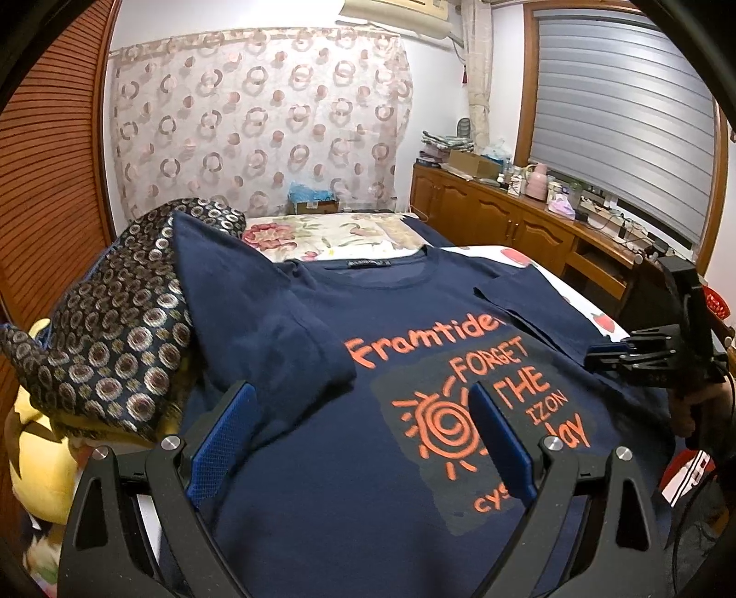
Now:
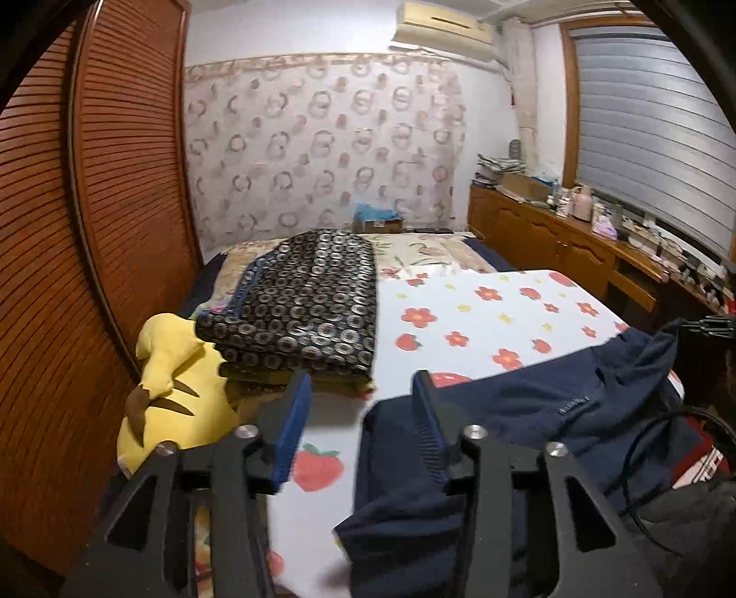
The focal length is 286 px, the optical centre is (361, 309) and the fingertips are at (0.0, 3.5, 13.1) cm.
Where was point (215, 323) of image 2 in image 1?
[6, 341]
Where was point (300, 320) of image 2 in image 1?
[90, 334]
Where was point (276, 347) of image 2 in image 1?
[39, 381]
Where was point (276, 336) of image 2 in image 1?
[37, 365]
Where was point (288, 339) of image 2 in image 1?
[44, 370]
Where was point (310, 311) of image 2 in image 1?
[102, 320]
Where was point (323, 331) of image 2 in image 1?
[94, 356]
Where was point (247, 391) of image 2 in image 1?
[59, 431]
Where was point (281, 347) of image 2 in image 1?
[41, 382]
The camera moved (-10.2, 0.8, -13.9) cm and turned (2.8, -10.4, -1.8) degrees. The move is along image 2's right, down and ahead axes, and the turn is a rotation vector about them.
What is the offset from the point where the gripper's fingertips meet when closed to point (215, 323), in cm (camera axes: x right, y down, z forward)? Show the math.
Match in image 1: (6, 341)
Lens distortion: too large to triangulate
Depth by eye ~ 26.0 cm
Right of the camera ~ -14.7 cm
Down from the camera ~ 1.4 cm
From the fingertips = (right, down, depth) - fingertips = (-14.7, 1.4, 26.0) - (0.0, 3.5, 13.1) = (-14.7, -2.1, 12.9) cm
Between the fingers? no
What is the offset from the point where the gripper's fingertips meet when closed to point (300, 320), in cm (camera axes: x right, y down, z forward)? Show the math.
Match in image 1: (90, 334)
Lens distortion: too large to triangulate
Depth by eye ~ 30.2 cm
Right of the camera = (x - centre x) * depth / focal length = (300 - 361) * 30.2 / 286 = -6.4 cm
Down from the camera = (y - centre y) * depth / focal length = (320 - 309) * 30.2 / 286 = 1.2 cm
From the fingertips = (right, down, depth) - fingertips = (-6.4, 1.2, 30.2) - (0.0, 3.5, 13.1) = (-6.4, -2.3, 17.1) cm
Between the fingers? no
